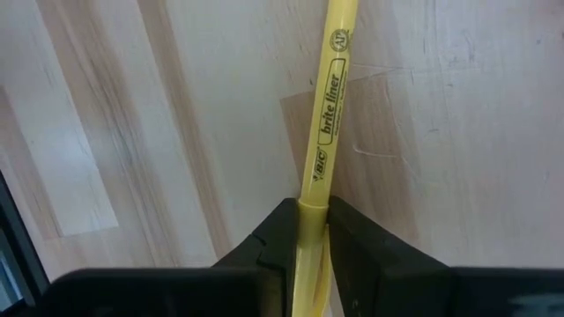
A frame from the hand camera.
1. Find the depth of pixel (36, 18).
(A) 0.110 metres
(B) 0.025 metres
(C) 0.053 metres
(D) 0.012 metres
A
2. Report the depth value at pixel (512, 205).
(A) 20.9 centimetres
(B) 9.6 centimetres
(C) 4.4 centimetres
B
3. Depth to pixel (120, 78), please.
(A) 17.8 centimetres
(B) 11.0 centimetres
B
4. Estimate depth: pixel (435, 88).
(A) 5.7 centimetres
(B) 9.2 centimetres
B
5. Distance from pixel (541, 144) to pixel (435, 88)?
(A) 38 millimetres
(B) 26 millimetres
A
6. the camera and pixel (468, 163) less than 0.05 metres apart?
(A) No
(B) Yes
A
